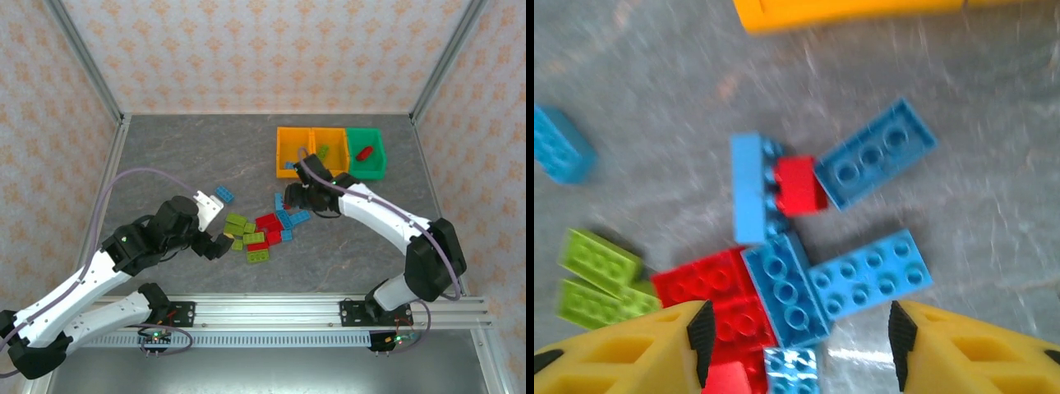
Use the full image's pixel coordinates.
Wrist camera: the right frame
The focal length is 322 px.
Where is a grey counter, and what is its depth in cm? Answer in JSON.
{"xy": [995, 148], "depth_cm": 17.9}
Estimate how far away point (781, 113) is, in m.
0.214
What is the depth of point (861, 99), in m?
0.200
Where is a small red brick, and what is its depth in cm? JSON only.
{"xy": [798, 185], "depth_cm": 17.9}
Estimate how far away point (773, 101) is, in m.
0.216
